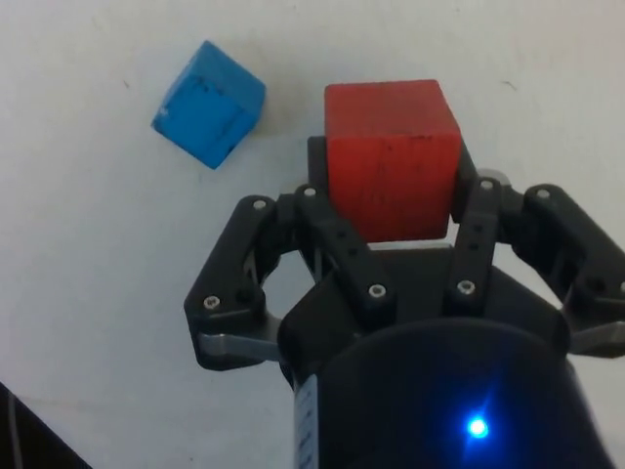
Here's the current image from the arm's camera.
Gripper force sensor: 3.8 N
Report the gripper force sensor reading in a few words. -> 3.8 N
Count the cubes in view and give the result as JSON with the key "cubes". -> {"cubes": 2}
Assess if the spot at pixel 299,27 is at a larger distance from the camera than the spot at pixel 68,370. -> No
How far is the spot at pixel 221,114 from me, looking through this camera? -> 0.36 m
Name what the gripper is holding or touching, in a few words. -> a red cube
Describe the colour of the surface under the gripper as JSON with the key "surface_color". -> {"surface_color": "white"}
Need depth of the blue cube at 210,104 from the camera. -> 0.36 m
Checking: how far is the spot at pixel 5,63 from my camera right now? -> 0.40 m
